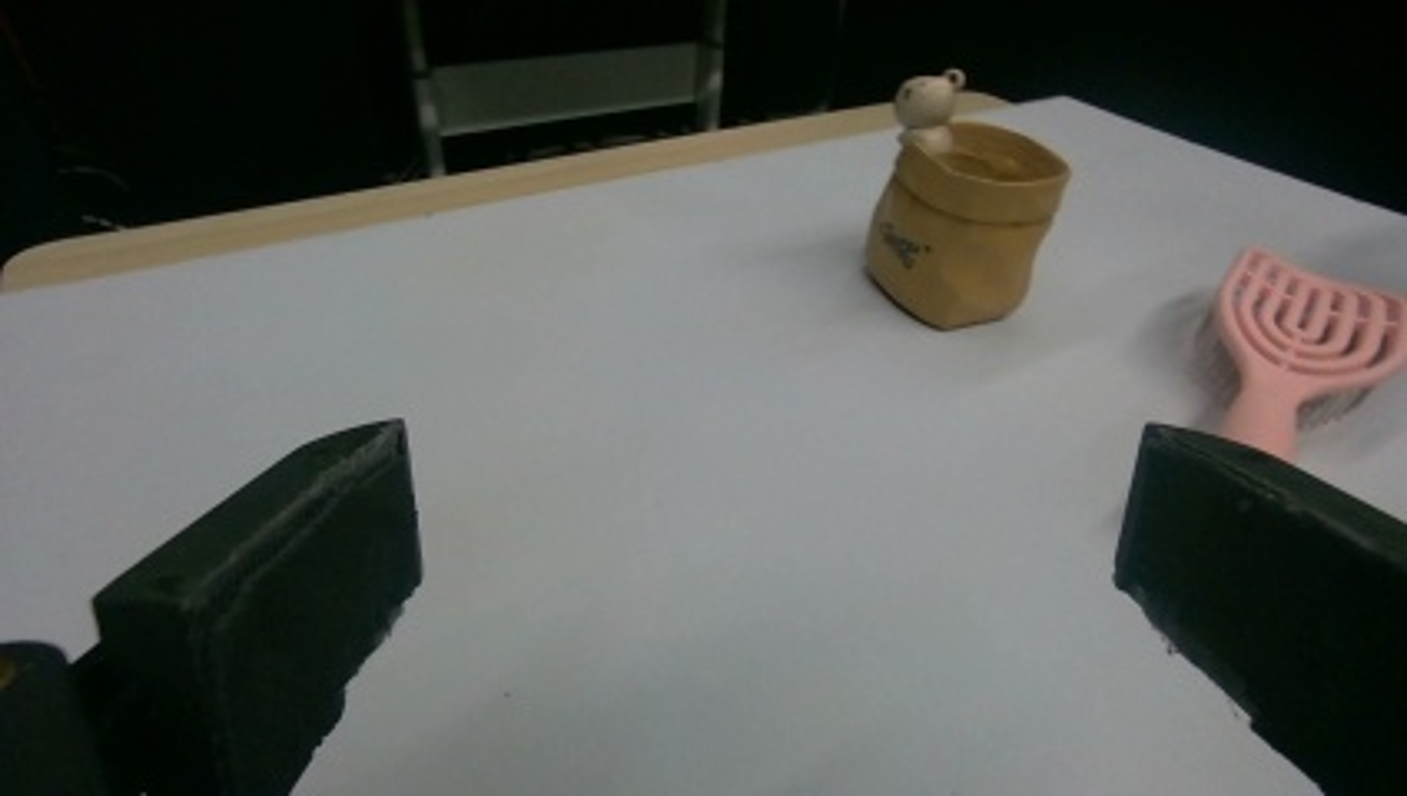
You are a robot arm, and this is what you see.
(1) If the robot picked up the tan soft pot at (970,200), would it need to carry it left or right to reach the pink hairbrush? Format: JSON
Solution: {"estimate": "right"}
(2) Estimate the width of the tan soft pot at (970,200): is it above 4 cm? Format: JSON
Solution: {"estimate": true}
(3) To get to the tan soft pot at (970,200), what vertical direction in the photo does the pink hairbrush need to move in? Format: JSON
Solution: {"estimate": "up"}
